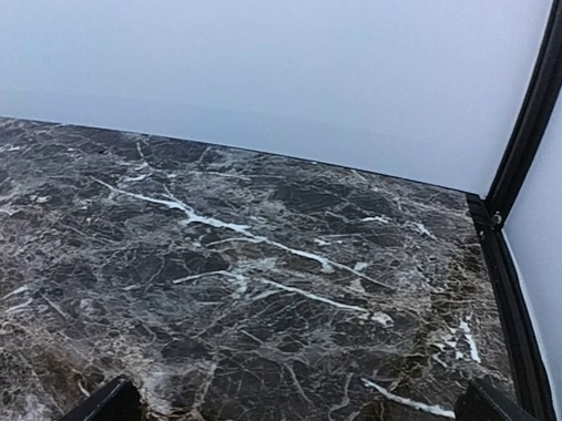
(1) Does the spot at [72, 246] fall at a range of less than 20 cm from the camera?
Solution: no
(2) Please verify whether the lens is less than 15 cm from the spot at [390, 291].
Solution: no
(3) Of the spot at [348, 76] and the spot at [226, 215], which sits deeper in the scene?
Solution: the spot at [348, 76]
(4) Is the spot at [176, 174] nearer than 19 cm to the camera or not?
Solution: no
